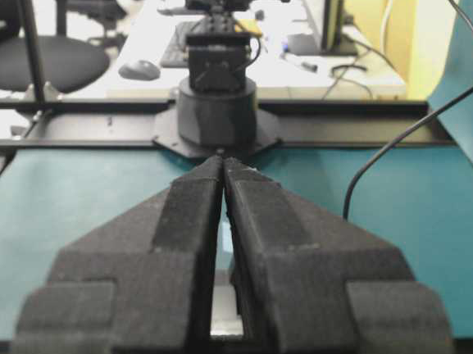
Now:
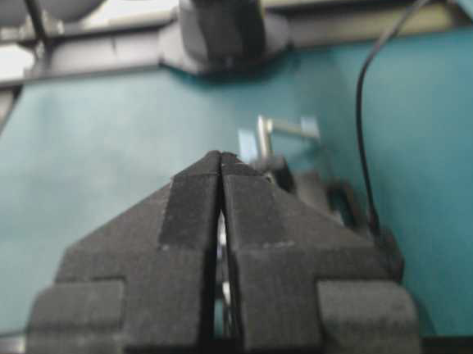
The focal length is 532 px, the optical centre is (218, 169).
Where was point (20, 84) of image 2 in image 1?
[14, 149]
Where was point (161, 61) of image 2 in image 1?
[154, 142]
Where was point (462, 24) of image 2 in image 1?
[443, 142]
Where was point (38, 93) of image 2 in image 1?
[29, 159]
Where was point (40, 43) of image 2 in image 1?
[39, 111]
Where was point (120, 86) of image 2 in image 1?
[112, 162]
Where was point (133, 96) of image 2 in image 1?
[123, 173]
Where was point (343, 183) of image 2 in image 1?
hidden
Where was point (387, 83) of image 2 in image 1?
[369, 189]
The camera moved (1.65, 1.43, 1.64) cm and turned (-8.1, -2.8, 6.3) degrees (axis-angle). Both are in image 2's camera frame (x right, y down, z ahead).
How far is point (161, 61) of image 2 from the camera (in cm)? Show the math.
Match in image 1: (154, 142)
Lens distortion: small
Corrected for the turn = (154, 142) rotated by (8.1, 2.8, -6.3) degrees = (173, 72)
Disparity in x = 173 − 161 = 12 px
Pixels from centre = 173 − 218 = -45 px
Depth = (focal length × move right − pixels from centre × move ahead) / disparity = (532 × 1.65 − (-45) × 1.64) / 12 = (877.8 − (-73.8)) / 12 = 951.6 / 12 = 79.3 cm
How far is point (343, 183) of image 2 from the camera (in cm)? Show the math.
Match in image 1: hidden, so can't triangulate
Depth ≈ 53.8 cm
